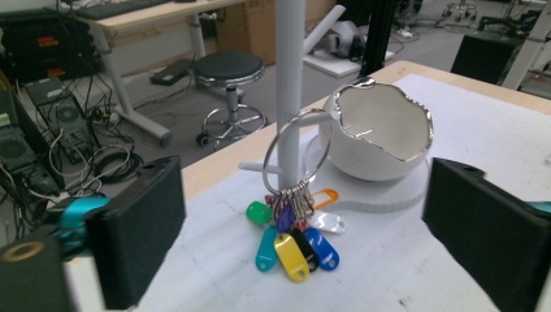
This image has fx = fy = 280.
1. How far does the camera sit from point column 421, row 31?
3094 mm.
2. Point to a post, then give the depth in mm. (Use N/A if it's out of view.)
column 290, row 77, 208 mm
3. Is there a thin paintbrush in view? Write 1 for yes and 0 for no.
0
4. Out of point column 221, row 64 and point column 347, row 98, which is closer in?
Point column 347, row 98.
